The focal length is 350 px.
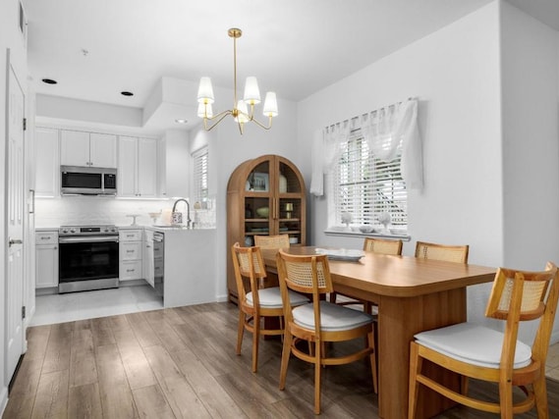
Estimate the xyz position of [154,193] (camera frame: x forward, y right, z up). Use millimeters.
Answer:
(5878, -2105, 265)

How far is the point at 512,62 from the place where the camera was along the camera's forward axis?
2.83 meters

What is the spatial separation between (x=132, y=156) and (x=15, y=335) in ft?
12.2

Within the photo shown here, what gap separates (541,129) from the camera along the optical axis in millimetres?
3055

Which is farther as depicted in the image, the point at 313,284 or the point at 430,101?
the point at 430,101

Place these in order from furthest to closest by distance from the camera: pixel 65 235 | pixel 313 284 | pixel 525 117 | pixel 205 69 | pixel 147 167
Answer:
pixel 147 167 → pixel 65 235 → pixel 205 69 → pixel 525 117 → pixel 313 284

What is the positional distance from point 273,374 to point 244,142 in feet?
9.74

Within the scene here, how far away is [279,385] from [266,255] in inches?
35.2

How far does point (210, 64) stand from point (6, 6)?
6.46 ft

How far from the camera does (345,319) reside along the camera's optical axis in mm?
2077

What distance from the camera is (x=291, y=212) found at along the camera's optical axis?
452 cm

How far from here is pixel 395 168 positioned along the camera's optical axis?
12.2ft

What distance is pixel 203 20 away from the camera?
293 centimetres

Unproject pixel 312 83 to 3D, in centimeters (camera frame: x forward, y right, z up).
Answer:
(445, 42, 159)

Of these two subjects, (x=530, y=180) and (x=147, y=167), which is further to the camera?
(x=147, y=167)

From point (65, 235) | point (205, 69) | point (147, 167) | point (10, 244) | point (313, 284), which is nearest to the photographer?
point (313, 284)

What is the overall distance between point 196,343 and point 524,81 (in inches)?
137

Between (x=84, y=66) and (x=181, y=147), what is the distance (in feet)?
6.08

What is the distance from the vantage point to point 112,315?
12.5ft

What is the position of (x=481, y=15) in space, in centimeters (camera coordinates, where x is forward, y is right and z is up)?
(287, 163, 157)

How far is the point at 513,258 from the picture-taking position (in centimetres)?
280

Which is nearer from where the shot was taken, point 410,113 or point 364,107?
point 410,113

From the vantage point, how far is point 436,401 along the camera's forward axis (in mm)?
1936
